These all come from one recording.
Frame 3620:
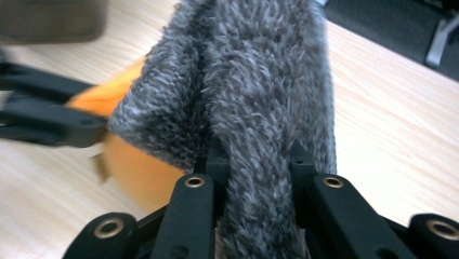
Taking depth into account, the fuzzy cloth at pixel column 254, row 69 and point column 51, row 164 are 8.6 in apart.
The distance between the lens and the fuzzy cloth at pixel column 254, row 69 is 3.0 in.
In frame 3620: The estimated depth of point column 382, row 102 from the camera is 11.9 in.
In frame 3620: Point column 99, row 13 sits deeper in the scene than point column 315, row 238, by 9.2 in.
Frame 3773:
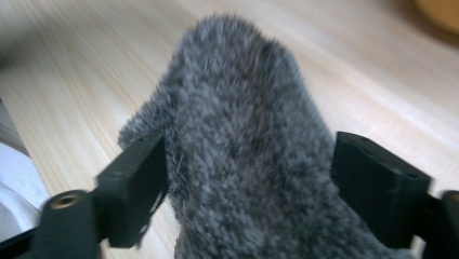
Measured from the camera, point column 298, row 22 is 7.3 in away.
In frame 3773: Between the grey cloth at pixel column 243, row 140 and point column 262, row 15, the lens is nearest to the grey cloth at pixel column 243, row 140.
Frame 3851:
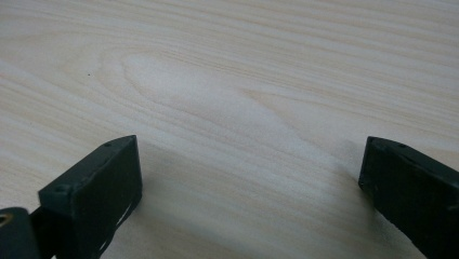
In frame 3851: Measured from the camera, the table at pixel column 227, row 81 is 4.8 in away.
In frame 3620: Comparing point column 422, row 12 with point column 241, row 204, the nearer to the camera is point column 241, row 204.
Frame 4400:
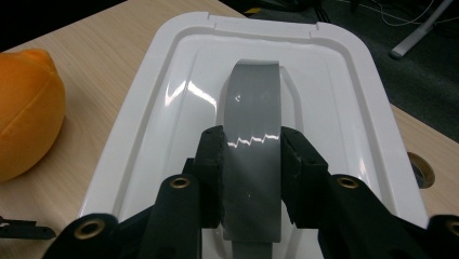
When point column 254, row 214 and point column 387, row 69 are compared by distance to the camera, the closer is point column 254, row 214.
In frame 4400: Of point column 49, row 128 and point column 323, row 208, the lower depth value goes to point column 323, row 208.
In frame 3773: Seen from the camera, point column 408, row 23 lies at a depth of 6.8 in.
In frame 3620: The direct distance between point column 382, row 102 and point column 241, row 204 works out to 12.0 in.
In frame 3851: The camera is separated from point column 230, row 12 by 5.8 in.
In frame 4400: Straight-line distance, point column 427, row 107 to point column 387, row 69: 11.4 in.
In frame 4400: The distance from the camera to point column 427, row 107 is 47.4 in.
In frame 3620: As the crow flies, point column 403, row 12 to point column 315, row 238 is 83.6 in.
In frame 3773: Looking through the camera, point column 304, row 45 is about 6.9 in away.
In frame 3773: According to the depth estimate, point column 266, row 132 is 5.6 in from the camera.
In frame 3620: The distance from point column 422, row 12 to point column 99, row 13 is 84.8 in.
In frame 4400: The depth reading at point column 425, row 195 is 11.0 in.
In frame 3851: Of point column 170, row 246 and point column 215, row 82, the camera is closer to point column 170, row 246.
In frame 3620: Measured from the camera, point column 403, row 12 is 63.7 in away.
